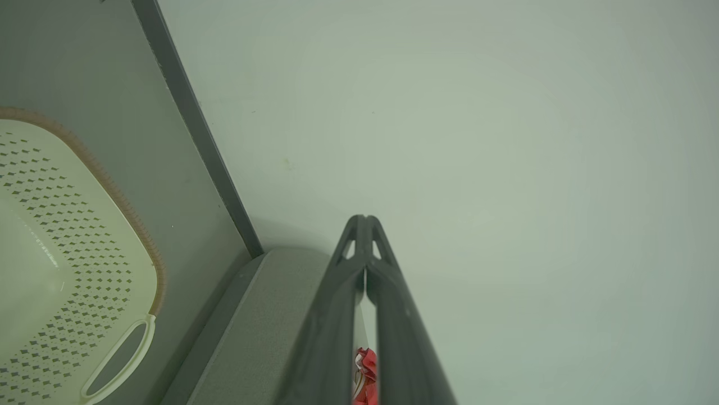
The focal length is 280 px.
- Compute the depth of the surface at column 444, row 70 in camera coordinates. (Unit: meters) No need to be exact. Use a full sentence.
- In camera coordinates, the surface at column 444, row 70 has a depth of 0.51 meters.
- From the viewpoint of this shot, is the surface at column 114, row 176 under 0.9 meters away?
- yes
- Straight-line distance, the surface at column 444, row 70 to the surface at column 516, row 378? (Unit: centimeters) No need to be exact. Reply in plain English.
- Straight-line distance, the surface at column 444, row 70 to the surface at column 516, row 378: 123 centimeters.
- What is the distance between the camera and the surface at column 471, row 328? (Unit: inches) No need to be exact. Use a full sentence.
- Along the camera's viewing axis, the surface at column 471, row 328 is 38 inches out.
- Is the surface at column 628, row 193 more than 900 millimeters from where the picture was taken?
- no
